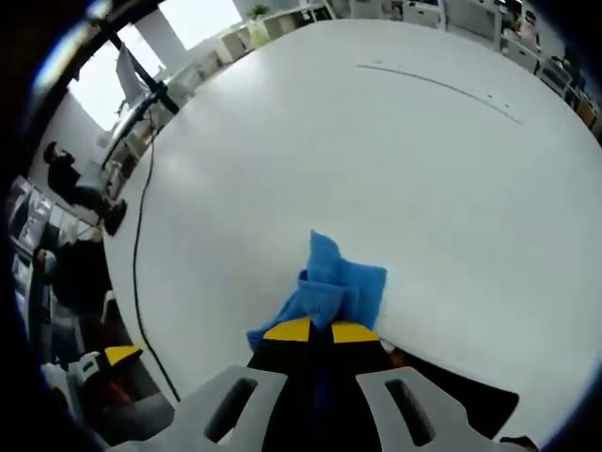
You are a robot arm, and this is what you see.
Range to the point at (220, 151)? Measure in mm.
approximately 244 millimetres
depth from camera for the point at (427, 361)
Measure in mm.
approximately 101 millimetres
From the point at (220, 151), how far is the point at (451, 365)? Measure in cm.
approximately 34.9 centimetres
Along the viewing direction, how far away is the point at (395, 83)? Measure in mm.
approximately 215 millimetres
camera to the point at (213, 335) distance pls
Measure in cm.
approximately 15.2 centimetres
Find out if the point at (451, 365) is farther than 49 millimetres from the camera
yes
